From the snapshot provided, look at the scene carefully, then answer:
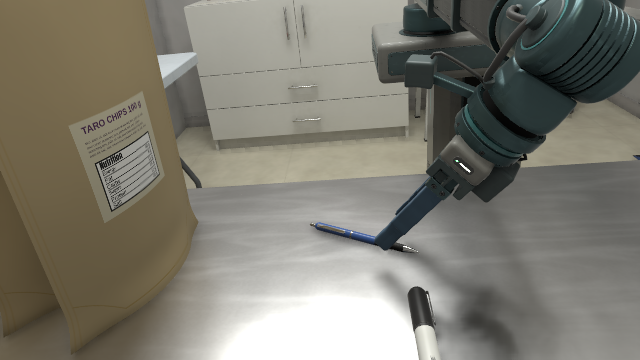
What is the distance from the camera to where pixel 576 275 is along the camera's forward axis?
17.00 inches

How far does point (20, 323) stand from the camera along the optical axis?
17.47 inches

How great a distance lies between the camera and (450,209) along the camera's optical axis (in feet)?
1.83

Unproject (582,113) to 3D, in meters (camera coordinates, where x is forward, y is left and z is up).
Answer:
(2.752, -1.632, 0.413)

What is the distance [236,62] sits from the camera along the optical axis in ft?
8.25

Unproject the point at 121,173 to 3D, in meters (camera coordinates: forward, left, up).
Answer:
(0.412, 0.185, 0.006)

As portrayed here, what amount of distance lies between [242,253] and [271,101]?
217.2 cm

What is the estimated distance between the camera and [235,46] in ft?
8.11

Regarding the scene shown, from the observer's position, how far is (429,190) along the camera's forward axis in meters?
0.39

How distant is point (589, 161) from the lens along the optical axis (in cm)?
219.8

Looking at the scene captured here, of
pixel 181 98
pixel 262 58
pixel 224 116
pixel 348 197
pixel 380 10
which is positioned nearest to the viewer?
pixel 348 197

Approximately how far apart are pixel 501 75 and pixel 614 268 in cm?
24.2

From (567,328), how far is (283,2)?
7.489ft

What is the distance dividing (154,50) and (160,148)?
0.10m

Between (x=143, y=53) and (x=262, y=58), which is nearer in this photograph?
(x=143, y=53)

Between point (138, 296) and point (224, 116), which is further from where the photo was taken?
point (224, 116)

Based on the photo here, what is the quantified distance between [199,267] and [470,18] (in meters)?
0.43

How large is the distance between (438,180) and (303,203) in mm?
258

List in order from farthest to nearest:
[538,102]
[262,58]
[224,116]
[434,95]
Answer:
[224,116] → [262,58] → [434,95] → [538,102]

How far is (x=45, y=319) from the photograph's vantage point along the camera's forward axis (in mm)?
452

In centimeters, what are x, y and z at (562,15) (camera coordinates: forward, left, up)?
(29.2, -16.0, 10.8)

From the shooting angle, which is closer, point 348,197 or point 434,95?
point 348,197

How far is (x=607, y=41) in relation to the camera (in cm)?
28.7
